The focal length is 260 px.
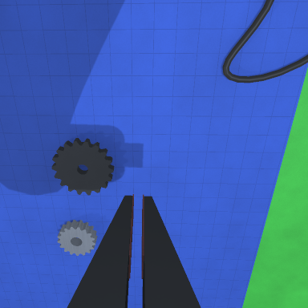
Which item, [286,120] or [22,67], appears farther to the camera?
[286,120]

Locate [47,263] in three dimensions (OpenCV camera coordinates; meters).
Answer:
(-0.119, 0.122, 0.280)

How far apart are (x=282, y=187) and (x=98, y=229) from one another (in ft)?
0.59

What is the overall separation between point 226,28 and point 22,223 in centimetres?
25.3

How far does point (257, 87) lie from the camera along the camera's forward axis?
0.663ft

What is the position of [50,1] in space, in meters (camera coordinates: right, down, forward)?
(-0.071, -0.104, 0.171)

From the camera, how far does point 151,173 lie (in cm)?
23.2

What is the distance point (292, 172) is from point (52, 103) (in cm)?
21.3

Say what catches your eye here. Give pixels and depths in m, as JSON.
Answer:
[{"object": "gear", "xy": [86, 158], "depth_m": 0.216}]

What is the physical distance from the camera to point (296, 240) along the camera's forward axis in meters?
0.27

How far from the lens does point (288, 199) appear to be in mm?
249

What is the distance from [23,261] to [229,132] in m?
0.26

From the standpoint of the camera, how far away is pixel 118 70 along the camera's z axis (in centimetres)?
19.3

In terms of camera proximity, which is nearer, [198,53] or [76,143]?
[198,53]

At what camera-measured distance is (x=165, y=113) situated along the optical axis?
0.21m

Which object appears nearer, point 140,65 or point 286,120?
point 140,65

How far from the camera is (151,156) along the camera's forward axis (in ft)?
0.74

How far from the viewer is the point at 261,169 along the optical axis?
0.23 m
